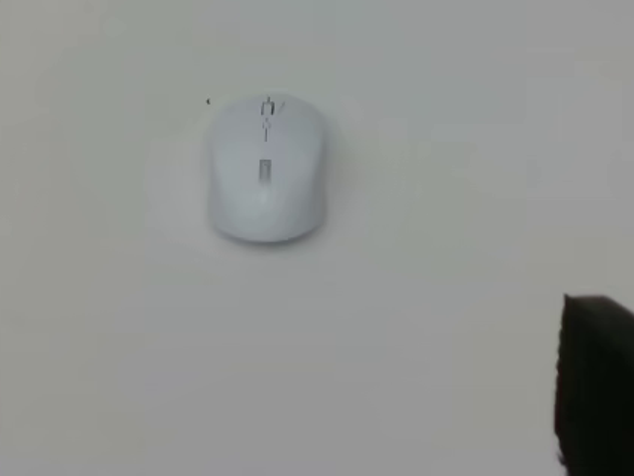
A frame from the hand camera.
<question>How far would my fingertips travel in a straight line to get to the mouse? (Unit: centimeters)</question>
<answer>35.3</answer>
